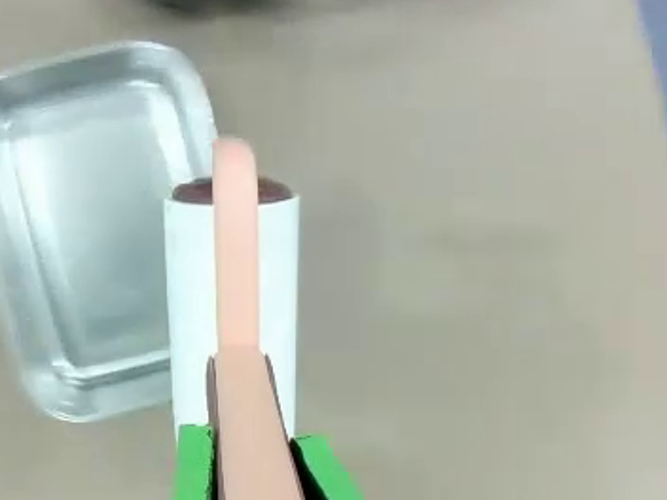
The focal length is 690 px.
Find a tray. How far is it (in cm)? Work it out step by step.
Location: (69, 148)
Opposite edges: (59, 60), (150, 404)
Size in the image = sqrt((150 - 59)**2 + (404 - 60)**2) = 356 px
True size ~ 18.8 cm
Distance from the camera = focal length * true size / size in the image = 690 * 18.8 / 356 = 36.4 cm
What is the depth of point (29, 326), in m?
0.36
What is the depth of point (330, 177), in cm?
41.4
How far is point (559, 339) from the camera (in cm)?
46.1
